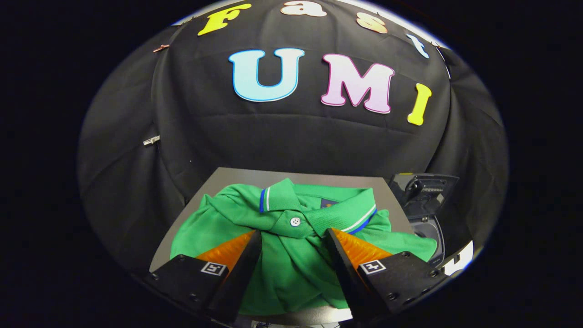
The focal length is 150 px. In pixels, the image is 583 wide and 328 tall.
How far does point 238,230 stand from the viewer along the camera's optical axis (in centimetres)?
14.6

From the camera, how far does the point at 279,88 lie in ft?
1.865

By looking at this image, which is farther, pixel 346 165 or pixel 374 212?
pixel 346 165

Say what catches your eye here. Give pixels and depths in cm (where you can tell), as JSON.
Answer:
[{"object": "dark washing machine", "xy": [423, 201]}, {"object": "grey table", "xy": [237, 177], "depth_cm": 30.0}, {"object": "green polo shirt", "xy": [291, 255], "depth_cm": 12.0}]

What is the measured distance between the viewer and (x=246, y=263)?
0.277 ft

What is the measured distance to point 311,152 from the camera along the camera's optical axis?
768mm

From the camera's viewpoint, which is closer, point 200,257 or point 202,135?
point 200,257

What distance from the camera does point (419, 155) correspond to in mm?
782

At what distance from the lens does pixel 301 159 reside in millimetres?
791

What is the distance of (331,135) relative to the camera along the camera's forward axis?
0.716 metres

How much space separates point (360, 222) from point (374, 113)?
71.8 cm

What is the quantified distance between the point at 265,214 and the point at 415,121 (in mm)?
995

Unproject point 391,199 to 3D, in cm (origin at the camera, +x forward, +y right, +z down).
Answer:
(23.2, 17.9, 6.3)

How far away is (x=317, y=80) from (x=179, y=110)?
738 mm

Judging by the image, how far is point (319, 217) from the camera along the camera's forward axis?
0.142 m

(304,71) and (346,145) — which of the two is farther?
(346,145)

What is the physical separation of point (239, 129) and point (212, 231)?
25.54 inches

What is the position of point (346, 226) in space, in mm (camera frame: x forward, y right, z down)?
(139, 54, 67)
